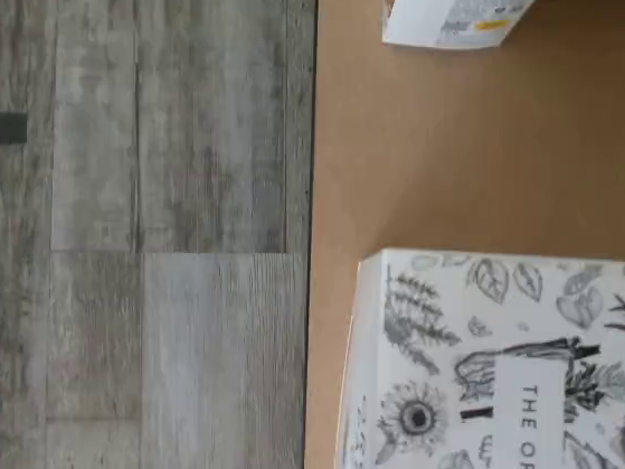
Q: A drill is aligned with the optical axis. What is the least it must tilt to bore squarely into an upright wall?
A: 86 degrees
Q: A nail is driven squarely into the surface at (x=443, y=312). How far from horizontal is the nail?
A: 82 degrees
